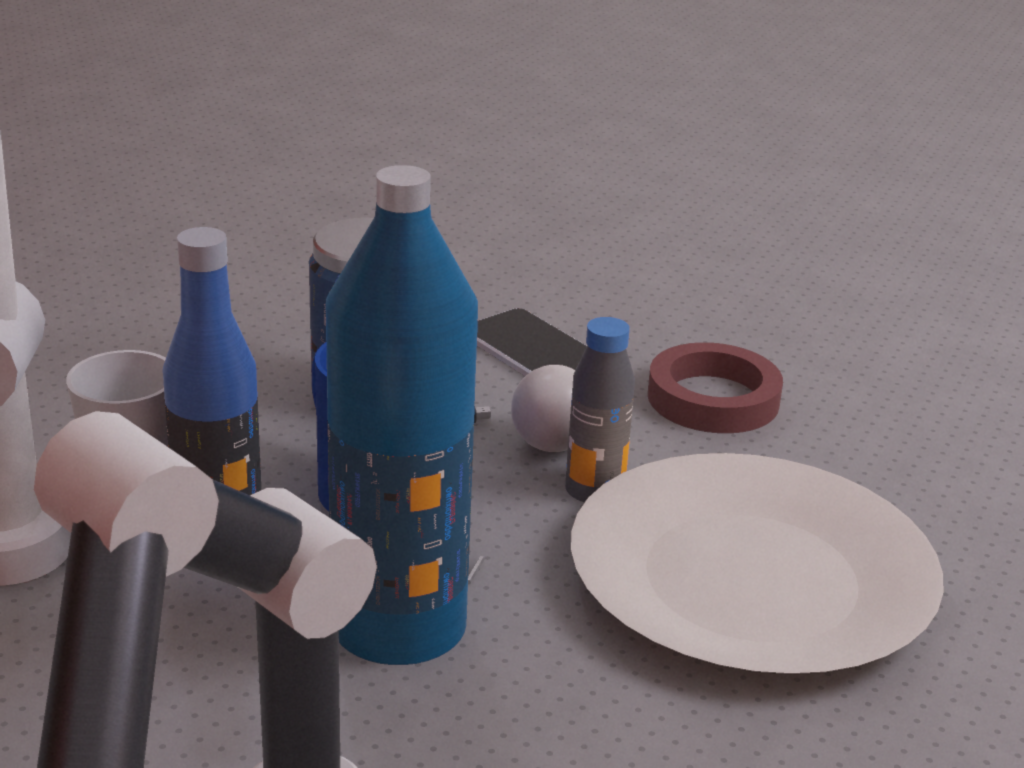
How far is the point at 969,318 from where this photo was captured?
1439 millimetres

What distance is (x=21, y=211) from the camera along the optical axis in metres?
1.554

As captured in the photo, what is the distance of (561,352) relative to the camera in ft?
4.363

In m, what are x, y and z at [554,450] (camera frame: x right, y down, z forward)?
(0.032, 0.051, 1.188)

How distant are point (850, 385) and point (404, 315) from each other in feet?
1.877

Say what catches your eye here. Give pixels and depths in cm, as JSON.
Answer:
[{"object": "bottle", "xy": [403, 424], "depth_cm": 89.2}]

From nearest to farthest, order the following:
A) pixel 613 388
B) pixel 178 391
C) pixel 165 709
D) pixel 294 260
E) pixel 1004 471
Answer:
pixel 165 709
pixel 178 391
pixel 613 388
pixel 1004 471
pixel 294 260

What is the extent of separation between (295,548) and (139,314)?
2.290ft

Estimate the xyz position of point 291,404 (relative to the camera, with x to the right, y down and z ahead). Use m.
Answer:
(-0.177, 0.016, 1.251)

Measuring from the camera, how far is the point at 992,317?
144.3cm

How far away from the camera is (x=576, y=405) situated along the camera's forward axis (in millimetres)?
1117

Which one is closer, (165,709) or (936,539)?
(165,709)

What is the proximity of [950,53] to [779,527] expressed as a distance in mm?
1236

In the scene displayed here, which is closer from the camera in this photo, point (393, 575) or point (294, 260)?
point (393, 575)

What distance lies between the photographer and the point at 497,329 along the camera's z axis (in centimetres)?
136.1

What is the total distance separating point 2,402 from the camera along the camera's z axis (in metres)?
0.965

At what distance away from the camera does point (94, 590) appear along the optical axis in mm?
624

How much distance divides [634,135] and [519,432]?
2.359 ft
